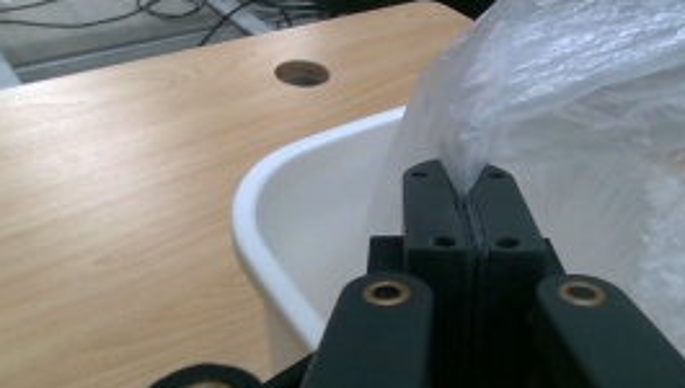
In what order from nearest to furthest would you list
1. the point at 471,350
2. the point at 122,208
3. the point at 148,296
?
1. the point at 471,350
2. the point at 148,296
3. the point at 122,208

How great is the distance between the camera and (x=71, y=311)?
0.306 metres

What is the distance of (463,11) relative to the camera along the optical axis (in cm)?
162.7

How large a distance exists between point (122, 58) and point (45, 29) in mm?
286

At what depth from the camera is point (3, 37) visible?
1.777m

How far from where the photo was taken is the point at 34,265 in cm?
32.9

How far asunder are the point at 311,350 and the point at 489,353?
3.3 cm

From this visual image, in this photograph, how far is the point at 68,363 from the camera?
28.2 centimetres

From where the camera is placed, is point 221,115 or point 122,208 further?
point 221,115

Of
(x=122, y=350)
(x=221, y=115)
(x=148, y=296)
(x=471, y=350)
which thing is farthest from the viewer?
(x=221, y=115)

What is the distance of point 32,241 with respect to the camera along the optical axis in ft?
1.125

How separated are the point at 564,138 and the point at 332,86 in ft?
1.292

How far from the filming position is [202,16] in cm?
199.1

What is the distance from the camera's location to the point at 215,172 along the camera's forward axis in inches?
15.88

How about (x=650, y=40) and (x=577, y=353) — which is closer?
(x=577, y=353)

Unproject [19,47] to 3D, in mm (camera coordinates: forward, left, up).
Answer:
(1739, 900, 409)

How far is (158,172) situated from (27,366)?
0.155m

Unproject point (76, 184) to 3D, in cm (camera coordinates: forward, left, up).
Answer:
(38.3, 16.7, 0.5)

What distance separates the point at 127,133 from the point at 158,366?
0.204m

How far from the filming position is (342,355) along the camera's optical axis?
6.3 cm

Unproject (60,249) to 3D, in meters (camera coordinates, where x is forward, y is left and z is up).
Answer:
(0.339, 0.157, -0.032)

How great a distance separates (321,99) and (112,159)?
0.558 feet

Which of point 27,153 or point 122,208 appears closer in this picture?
point 122,208
